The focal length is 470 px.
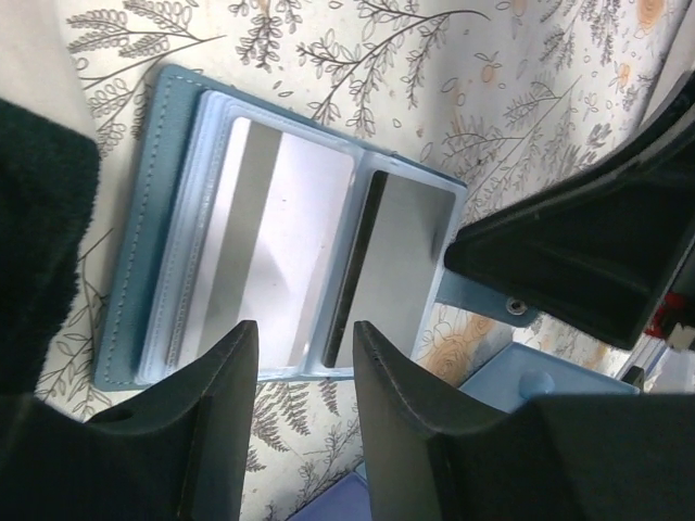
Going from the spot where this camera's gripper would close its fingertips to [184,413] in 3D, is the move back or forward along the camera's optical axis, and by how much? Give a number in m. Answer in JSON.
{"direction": "back", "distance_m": 0.077}

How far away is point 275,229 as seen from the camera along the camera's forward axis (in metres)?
0.163

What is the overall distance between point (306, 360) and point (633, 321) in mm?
124

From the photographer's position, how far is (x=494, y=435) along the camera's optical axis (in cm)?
4.4

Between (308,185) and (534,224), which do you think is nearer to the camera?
(308,185)

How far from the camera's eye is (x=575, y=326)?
18.9cm

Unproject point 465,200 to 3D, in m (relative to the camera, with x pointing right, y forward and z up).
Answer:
(0.060, 0.244, 0.031)

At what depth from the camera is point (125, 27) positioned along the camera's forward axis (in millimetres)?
126

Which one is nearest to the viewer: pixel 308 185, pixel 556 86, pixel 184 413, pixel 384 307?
pixel 184 413

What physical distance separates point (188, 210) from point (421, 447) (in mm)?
108

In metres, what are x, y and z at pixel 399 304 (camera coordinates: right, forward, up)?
(0.023, 0.218, -0.020)

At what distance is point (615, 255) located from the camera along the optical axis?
18.3cm

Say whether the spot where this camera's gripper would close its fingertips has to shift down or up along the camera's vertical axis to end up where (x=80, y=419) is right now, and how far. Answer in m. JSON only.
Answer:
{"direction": "down", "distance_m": 0.032}

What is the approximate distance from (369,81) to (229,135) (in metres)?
0.071

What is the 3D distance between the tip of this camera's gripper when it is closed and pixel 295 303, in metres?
0.031

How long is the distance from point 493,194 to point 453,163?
0.043m

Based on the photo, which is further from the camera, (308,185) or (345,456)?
(345,456)

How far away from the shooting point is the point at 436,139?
222mm

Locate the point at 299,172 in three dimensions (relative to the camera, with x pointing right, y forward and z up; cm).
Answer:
(-1.7, 16.3, 3.1)

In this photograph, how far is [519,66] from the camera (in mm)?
249

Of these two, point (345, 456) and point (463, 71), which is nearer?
point (463, 71)

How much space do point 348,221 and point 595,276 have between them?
0.098 meters

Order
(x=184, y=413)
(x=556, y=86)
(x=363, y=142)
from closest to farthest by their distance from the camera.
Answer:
(x=184, y=413) < (x=363, y=142) < (x=556, y=86)

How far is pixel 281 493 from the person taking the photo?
0.712 feet

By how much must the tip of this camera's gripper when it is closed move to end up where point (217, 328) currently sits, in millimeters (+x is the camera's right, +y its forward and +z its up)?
(-32, 10, -3)

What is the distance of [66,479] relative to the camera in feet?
0.123

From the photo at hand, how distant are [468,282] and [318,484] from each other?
12.7 cm
